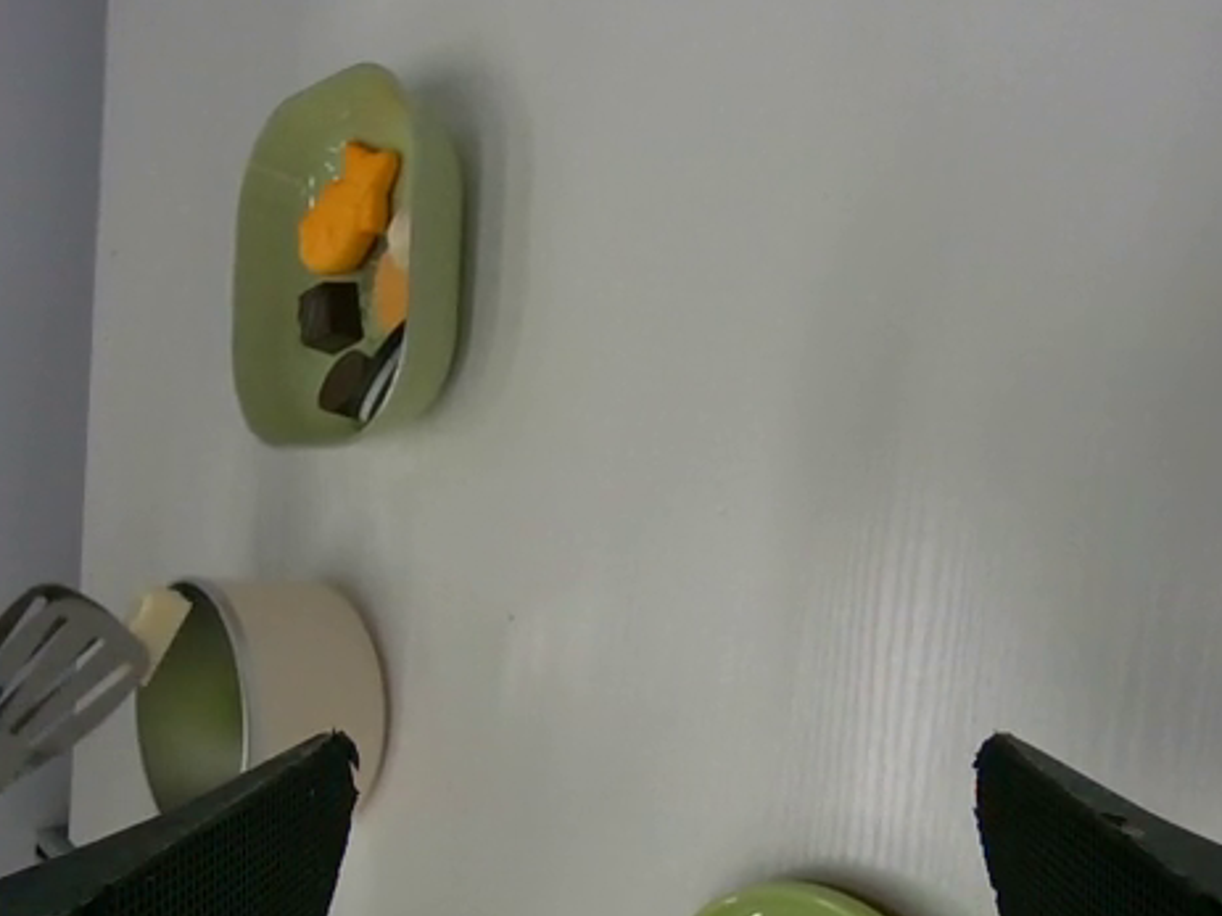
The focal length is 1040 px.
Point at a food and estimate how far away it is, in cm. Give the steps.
Location: (341, 230)
Opposite edges: (314, 271), (386, 151)
Size in the image = sqrt((386 - 314)^2 + (271 - 151)^2) = 140 px
Real size: about 6.1 cm
Depth = focal length * real size / size in the image = 1040 * 6.1 / 140 = 45.3 cm
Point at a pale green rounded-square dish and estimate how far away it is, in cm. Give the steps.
Location: (362, 106)
Opposite edges: (347, 69), (347, 442)
Size in the image = 442 - 69 = 373 px
Real size: about 14.2 cm
Depth = focal length * real size / size in the image = 1040 * 14.2 / 373 = 39.6 cm
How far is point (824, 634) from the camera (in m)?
0.29
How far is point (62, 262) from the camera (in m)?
0.72
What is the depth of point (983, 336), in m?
0.25
